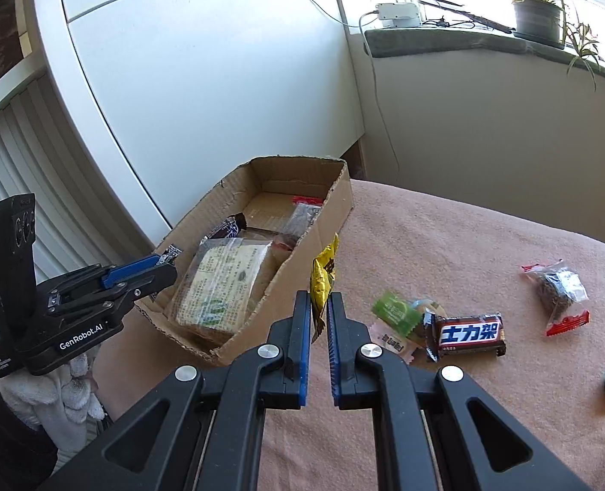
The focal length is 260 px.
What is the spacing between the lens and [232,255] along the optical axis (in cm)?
26.2

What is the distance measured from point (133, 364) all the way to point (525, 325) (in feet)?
1.366

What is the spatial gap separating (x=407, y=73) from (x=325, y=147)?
0.297 metres

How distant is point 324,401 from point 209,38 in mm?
492

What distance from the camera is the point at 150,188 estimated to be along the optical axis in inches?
12.97

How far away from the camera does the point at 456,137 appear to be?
0.560 m

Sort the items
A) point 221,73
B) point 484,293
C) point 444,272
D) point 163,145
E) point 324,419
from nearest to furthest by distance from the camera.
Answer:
point 324,419
point 484,293
point 444,272
point 163,145
point 221,73

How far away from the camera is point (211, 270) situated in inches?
10.00

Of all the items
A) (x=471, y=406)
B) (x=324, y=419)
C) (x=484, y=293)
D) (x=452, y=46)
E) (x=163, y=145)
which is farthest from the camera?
(x=452, y=46)

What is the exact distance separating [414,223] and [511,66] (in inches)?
19.67

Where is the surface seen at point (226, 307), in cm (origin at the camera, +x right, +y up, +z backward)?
(-6.8, -5.6, -22.5)

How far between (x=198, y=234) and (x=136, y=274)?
0.166m

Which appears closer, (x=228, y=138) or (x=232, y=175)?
(x=232, y=175)

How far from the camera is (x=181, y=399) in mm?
58

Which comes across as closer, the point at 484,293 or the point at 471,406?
the point at 471,406

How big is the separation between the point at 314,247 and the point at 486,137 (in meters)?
0.579

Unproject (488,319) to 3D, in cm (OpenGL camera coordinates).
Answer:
(14.7, -6.2, -16.7)

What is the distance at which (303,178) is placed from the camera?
1.168ft

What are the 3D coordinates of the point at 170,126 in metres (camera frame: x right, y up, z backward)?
(-0.194, 0.169, -0.321)

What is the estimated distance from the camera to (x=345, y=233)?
1.008 ft

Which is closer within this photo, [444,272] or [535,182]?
[444,272]

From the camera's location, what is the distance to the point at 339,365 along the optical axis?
0.075 metres

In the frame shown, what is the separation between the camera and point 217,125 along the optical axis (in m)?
0.384
